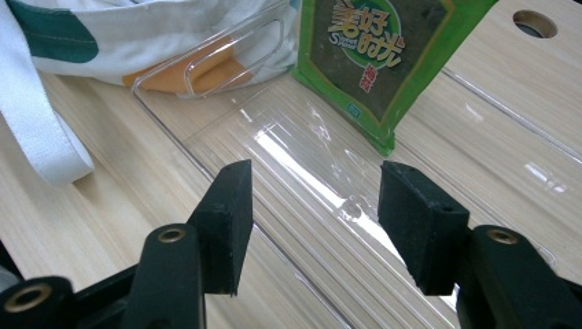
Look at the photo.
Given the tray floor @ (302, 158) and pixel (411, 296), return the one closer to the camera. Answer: pixel (411, 296)
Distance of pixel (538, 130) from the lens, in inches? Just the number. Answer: 11
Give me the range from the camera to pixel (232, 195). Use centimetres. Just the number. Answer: 8
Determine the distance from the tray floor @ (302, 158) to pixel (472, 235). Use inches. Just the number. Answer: 7
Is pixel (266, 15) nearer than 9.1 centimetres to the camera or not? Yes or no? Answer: no
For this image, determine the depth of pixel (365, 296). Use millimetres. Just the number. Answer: 195
